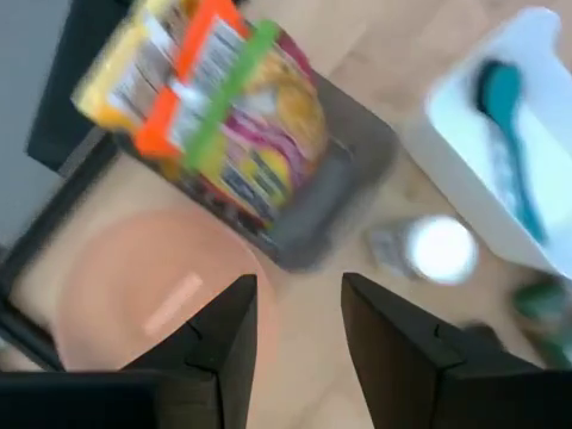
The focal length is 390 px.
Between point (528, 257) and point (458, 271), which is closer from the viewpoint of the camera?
point (458, 271)

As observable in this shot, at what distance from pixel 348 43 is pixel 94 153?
0.26m

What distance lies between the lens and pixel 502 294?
0.40 metres

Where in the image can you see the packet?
(222, 119)

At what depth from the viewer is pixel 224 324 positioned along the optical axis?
0.240 ft

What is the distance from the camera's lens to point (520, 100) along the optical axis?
0.39 m

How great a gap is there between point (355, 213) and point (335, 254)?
0.144 ft

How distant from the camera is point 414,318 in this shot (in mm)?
77

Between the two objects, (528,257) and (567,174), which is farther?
(567,174)

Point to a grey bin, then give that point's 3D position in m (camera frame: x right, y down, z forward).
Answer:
[335, 196], at (0.043, -0.016, 0.349)

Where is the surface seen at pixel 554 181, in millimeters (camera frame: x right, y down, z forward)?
(269, -33, 404)

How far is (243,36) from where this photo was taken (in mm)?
247

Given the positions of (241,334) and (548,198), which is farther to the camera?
(548,198)

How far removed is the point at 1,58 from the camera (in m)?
1.06

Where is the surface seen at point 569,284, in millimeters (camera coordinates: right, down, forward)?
(270, 67, 385)

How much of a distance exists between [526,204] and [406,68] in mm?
178

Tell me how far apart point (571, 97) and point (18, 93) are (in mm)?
1271

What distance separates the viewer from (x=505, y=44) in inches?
14.63

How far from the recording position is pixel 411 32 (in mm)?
390
